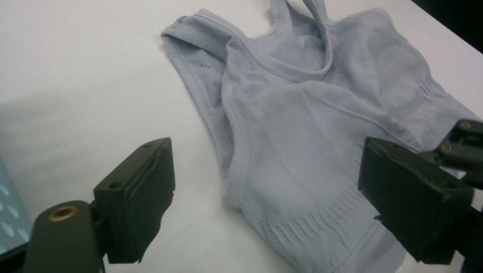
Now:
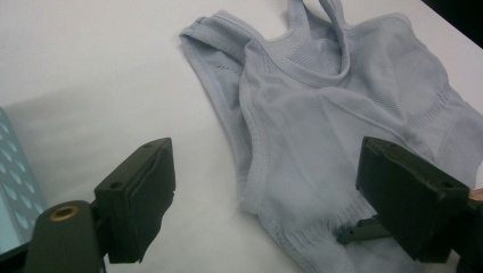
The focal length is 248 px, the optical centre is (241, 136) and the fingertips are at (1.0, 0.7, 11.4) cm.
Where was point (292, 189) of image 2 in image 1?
[274, 181]
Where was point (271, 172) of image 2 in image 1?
[253, 164]
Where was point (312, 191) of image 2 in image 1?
[297, 183]
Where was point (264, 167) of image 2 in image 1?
[246, 160]
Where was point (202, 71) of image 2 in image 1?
[185, 70]
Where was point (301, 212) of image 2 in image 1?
[285, 204]
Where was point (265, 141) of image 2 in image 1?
[246, 135]
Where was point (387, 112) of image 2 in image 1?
[368, 103]
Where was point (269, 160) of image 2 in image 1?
[250, 153]
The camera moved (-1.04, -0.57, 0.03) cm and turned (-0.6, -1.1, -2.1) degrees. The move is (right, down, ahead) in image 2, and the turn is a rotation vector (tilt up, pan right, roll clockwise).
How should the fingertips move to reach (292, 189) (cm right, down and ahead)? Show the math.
In image 1: (274, 181)
Lens distortion: small
Corrected for the turn = (274, 181) rotated by (0.6, 1.1, 2.1) degrees = (277, 180)
Disparity in x = 277 − 292 = -15 px
Pixels from centre = 277 − 241 = 36 px
Depth = (focal length × move right − pixels from centre × move ahead) / disparity = (248 × (-1.04) − 36 × 0.03) / (-15) = (-257.92 − 1.08) / (-15) = -259 / (-15) = 17.3 cm
Right of the camera = (x − centre x) × depth / focal length = (292 − 241) × 17.3 / 248 = 3.6 cm
Down from the camera = (y − centre y) × depth / focal length = (189 − 136) × 17.3 / 248 = 3.7 cm
From the fingertips = (right, down, depth) − fingertips = (3.6, 3.7, 17.3) − (1.0, 0.7, 11.4) = (2.6, 3.0, 5.9) cm
Would the fingertips close on that exact spot? no
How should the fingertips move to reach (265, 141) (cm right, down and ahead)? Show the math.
In image 1: (246, 135)
Lens distortion: small
Corrected for the turn = (246, 135) rotated by (0.6, 1.1, 2.1) degrees = (251, 133)
Disparity in x = 251 − 265 = -14 px
Pixels from centre = 251 − 241 = 10 px
Depth = (focal length × move right − pixels from centre × move ahead) / disparity = (248 × (-1.04) − 10 × 0.03) / (-14) = (-257.92 − 0.3) / (-14) = -258.22 / (-14) = 18.4 cm
Right of the camera = (x − centre x) × depth / focal length = (265 − 241) × 18.4 / 248 = 1.8 cm
Down from the camera = (y − centre y) × depth / focal length = (141 − 136) × 18.4 / 248 = 0.4 cm
From the fingertips = (right, down, depth) − fingertips = (1.8, 0.4, 18.4) − (1.0, 0.7, 11.4) = (0.8, -0.3, 7.0) cm
Would the fingertips close on that exact spot? no
